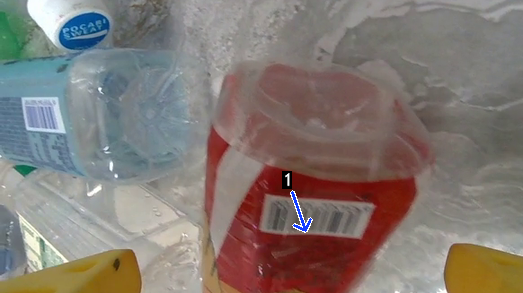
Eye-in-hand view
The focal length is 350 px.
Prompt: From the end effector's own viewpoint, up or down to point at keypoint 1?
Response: Up.

